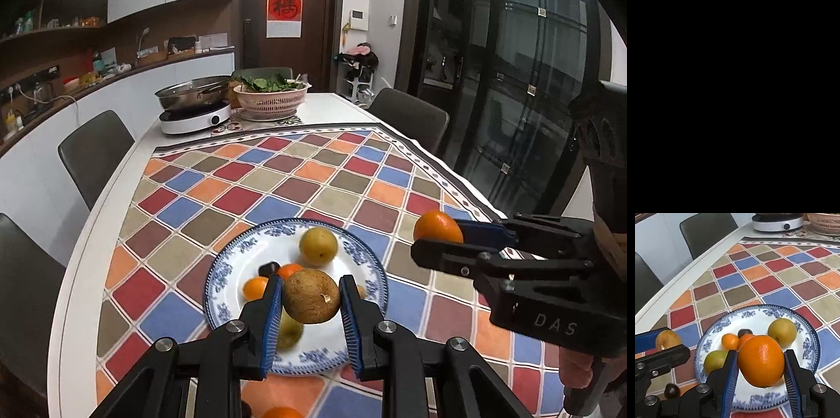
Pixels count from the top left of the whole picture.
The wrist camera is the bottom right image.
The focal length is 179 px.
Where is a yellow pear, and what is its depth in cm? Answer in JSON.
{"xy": [782, 330], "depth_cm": 28.0}
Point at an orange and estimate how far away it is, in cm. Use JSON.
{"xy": [761, 364], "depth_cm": 10.3}
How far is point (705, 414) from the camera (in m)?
0.064
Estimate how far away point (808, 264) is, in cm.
50.5
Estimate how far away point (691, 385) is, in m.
0.269
